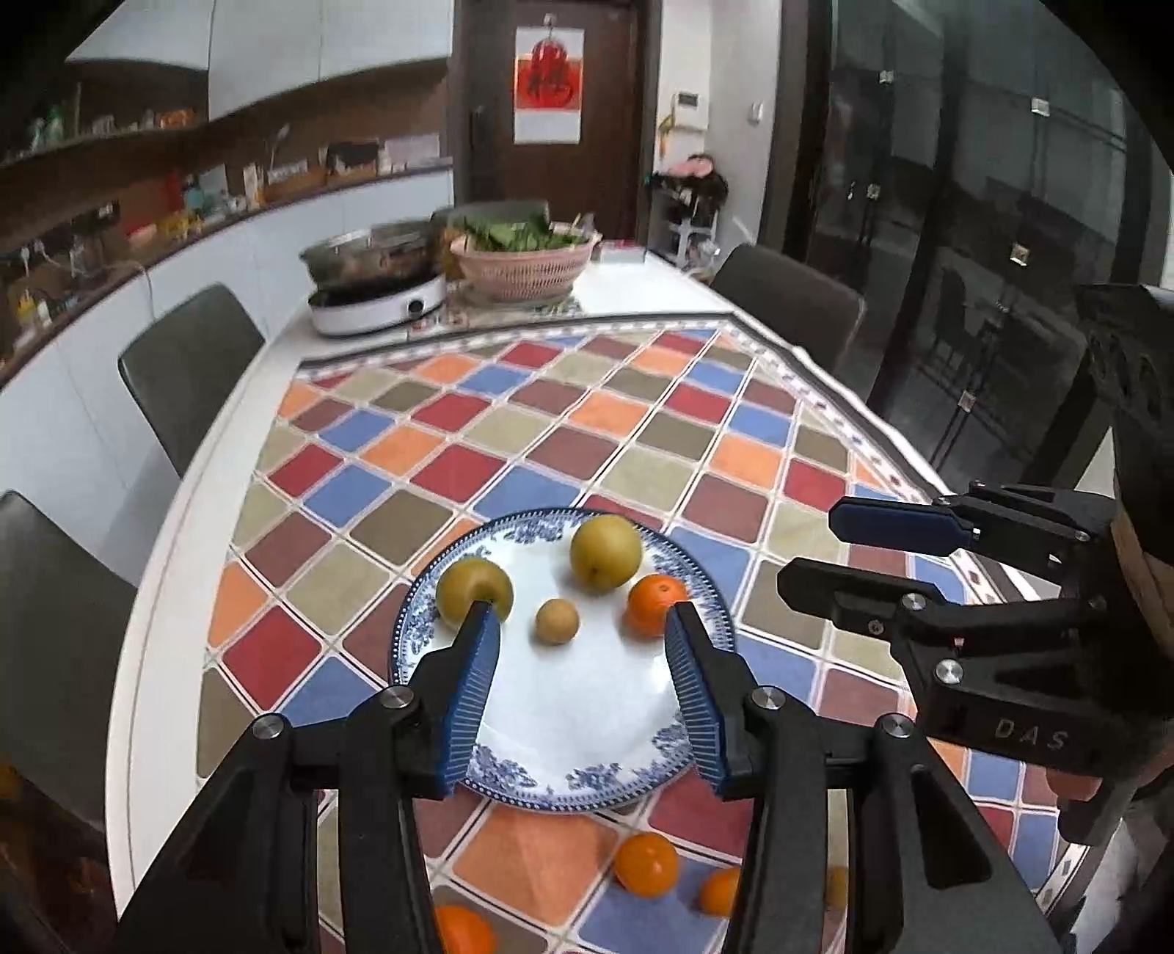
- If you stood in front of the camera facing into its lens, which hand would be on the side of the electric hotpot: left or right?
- right
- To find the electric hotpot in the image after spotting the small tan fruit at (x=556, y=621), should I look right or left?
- left
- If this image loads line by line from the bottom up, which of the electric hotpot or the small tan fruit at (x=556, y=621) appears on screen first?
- the small tan fruit
